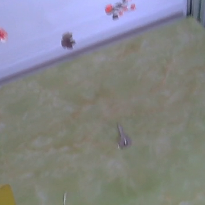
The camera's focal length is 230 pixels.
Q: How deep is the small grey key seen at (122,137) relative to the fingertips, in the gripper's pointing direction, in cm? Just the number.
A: 24.2
